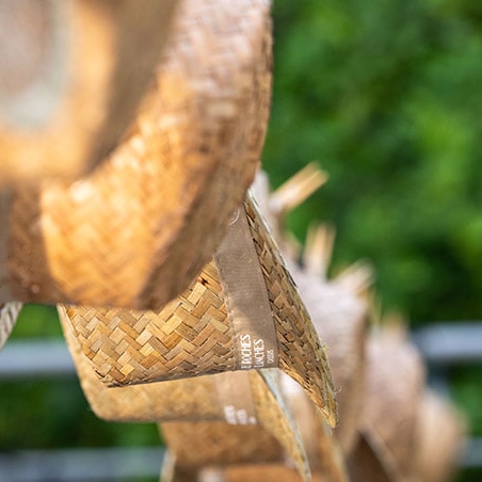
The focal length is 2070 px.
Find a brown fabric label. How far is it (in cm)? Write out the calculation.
Pixel: (245, 298)
Endpoints: (239, 208), (260, 368)
Size in the image = sqrt((260 - 239)^2 + (368 - 208)^2) = 161 px
Actual size ≈ 12.0 cm
Distance = focal length * actual size / size in the image = 2070 * 12.0 / 161 = 154.3 cm
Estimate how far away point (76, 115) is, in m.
1.147
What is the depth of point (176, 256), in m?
1.303
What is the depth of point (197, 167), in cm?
128.2
